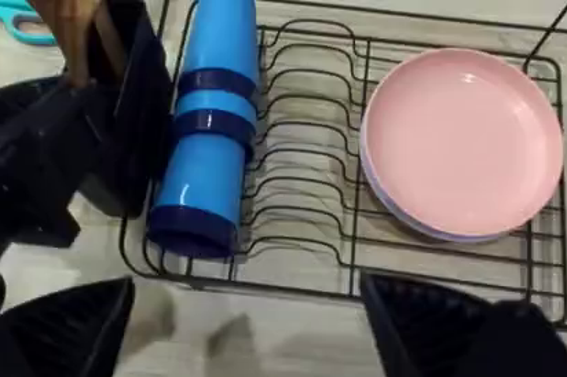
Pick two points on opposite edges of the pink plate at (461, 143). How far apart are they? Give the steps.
True span: about 17.5 cm
Edge pixels: (389, 73), (531, 216)
Span in the image = sqrt((531 - 389)^2 + (216 - 73)^2) = 202 px
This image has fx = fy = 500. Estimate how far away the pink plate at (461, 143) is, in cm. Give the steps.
Depth = focal length * true span / span in the image = 500 * 17.5 / 202 = 43.3 cm
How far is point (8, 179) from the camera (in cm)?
24.2
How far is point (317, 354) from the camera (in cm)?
45.7
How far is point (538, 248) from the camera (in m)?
0.480
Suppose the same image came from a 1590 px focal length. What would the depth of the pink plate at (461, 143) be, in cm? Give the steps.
Depth = focal length * true span / span in the image = 1590 * 17.5 / 202 = 137.7 cm
